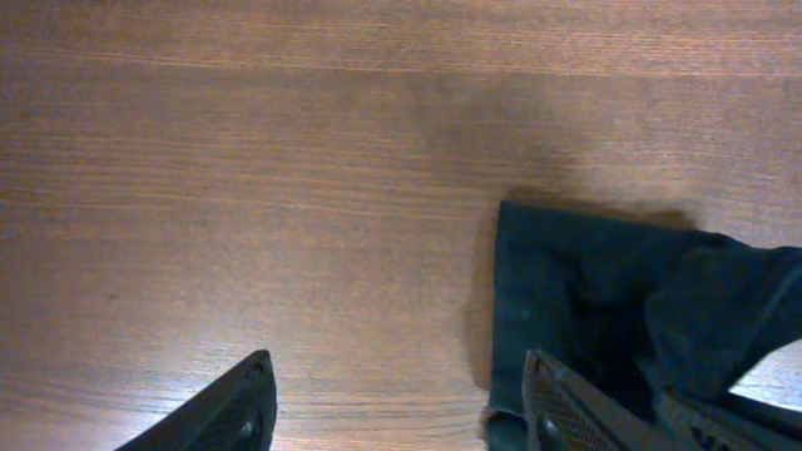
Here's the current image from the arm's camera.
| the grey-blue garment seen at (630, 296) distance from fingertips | 25.1 centimeters |
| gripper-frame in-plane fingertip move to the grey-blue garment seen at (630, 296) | 16.2 centimeters right, 9.8 centimeters down |
